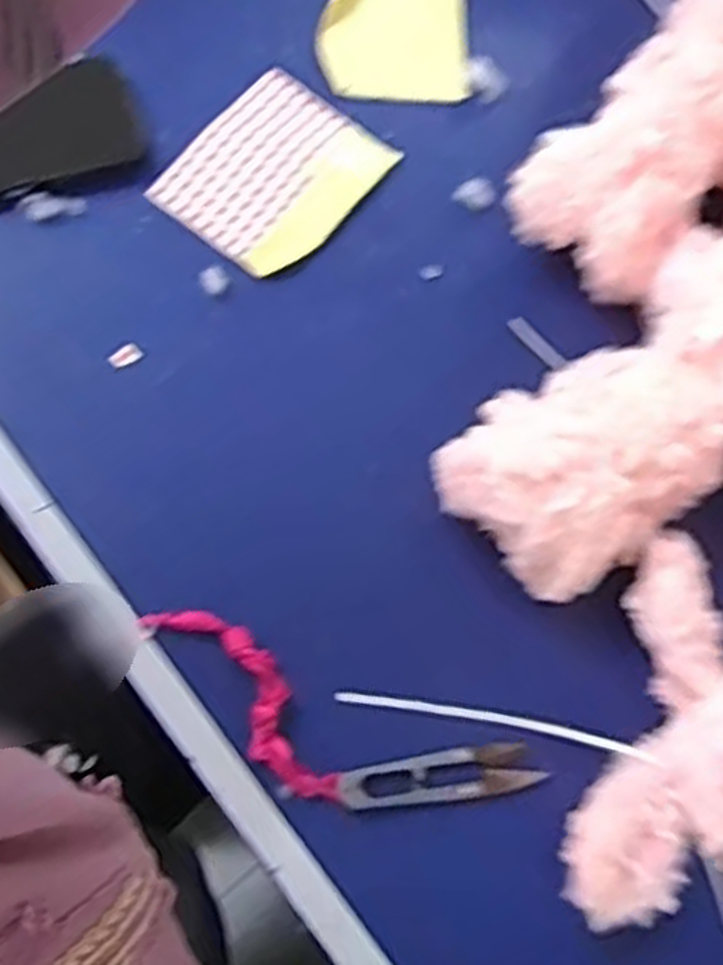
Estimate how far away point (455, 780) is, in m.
0.49
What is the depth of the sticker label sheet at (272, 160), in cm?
61.6
